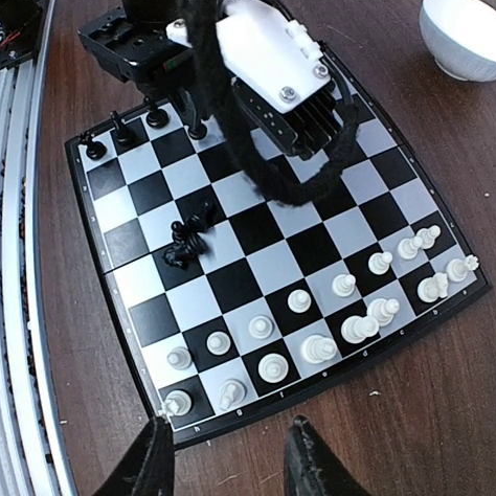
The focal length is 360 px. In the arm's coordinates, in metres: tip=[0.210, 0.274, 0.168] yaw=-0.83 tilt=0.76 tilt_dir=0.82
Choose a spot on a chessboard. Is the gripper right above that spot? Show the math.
Chessboard: pixel (203, 367)
Where the gripper would land: (244, 395)
Offset right in the image ~ -0.027 m
Offset up in the image ~ 0.019 m
Image right, in the arm's axes = (cos(yaw), sin(yaw)) = (cos(-0.83), sin(-0.83)) = (0.675, -0.738)
Image up, in the arm's axes = (-sin(yaw), cos(yaw)) = (0.738, 0.675)
Move = offset right * image right + offset up * image up = -0.027 * (0.675, -0.738) + 0.019 * (0.738, 0.675) = (-0.004, 0.033) m
Target = tip + move = (0.210, 0.274) + (-0.004, 0.033) = (0.206, 0.307) m
Length of the move = sqrt((-0.004)**2 + 0.033**2) = 0.033 m
Lined up (within 0.02 m)? 0.033 >= 0.02, so no
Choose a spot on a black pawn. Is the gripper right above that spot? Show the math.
Black pawn: pixel (157, 118)
Where the gripper would land: (244, 395)
Offset right in the image ~ -0.067 m
Offset up in the image ~ 0.222 m
Image right, in the arm's axes = (cos(yaw), sin(yaw)) = (cos(-0.83), sin(-0.83)) = (0.675, -0.738)
Image up, in the arm's axes = (-sin(yaw), cos(yaw)) = (0.738, 0.675)
Move = offset right * image right + offset up * image up = -0.067 * (0.675, -0.738) + 0.222 * (0.738, 0.675) = (0.119, 0.199) m
Target = tip + move = (0.210, 0.274) + (0.119, 0.199) = (0.329, 0.473) m
Length of the move = sqrt(0.119**2 + 0.199**2) = 0.232 m
Lined up (within 0.02 m)? 0.232 >= 0.02, so no
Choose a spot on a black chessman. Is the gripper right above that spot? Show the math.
Black chessman: pixel (96, 150)
Where the gripper would land: (244, 395)
Offset right in the image ~ -0.121 m
Offset up in the image ~ 0.198 m
Image right, in the arm's axes = (cos(yaw), sin(yaw)) = (cos(-0.83), sin(-0.83)) = (0.675, -0.738)
Image up, in the arm's axes = (-sin(yaw), cos(yaw)) = (0.738, 0.675)
Move = offset right * image right + offset up * image up = -0.121 * (0.675, -0.738) + 0.198 * (0.738, 0.675) = (0.064, 0.223) m
Target = tip + move = (0.210, 0.274) + (0.064, 0.223) = (0.274, 0.497) m
Length of the move = sqrt(0.064**2 + 0.223**2) = 0.232 m
Lined up (within 0.02 m)? 0.232 >= 0.02, so no
